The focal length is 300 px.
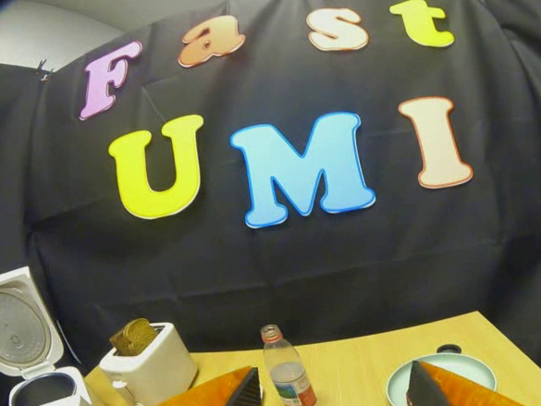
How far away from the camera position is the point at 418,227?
2.440ft

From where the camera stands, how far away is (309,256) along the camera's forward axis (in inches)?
31.59

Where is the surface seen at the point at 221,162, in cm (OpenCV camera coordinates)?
(-14.4, -13.5, 85.8)

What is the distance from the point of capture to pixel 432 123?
0.757m

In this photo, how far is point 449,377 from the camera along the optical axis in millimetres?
91

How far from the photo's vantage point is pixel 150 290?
863 millimetres

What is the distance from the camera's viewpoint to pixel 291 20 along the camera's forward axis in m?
0.871

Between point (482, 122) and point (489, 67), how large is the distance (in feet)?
0.851

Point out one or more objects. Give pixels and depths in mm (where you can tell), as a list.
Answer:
- rice cooker [41, 401]
- bottle [290, 385]: 393 mm
- toaster [149, 370]: 478 mm
- plate [399, 387]: 414 mm

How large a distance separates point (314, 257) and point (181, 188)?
17.64 inches

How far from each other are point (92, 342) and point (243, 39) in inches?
50.32

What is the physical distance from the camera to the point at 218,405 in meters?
0.090

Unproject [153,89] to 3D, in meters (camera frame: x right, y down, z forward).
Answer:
(-0.408, -0.436, 0.881)

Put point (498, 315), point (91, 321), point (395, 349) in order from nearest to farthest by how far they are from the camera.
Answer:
1. point (395, 349)
2. point (498, 315)
3. point (91, 321)

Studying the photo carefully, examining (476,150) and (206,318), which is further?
(206,318)

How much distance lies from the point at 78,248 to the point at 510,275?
139.6 centimetres

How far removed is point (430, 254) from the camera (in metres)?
0.729
